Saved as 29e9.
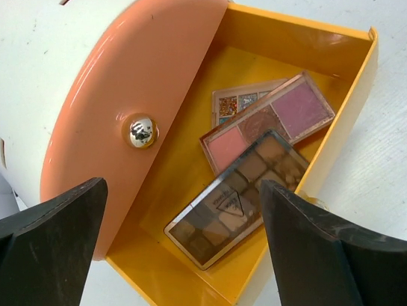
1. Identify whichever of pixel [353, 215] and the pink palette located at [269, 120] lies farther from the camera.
pixel [353, 215]
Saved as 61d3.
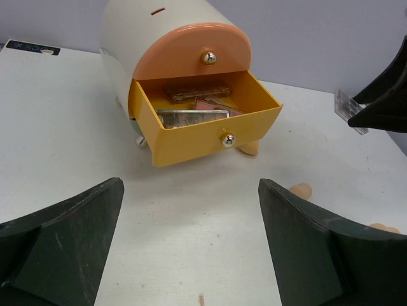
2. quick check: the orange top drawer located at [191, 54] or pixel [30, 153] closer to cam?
orange top drawer located at [191, 54]
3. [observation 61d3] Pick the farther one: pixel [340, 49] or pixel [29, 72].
pixel [340, 49]
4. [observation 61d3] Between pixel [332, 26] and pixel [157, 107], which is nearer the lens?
pixel [157, 107]
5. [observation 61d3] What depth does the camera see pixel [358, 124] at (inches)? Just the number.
15.4
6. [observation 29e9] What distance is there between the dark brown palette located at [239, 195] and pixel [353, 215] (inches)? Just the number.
5.8
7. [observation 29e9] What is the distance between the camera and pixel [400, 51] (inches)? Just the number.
12.3
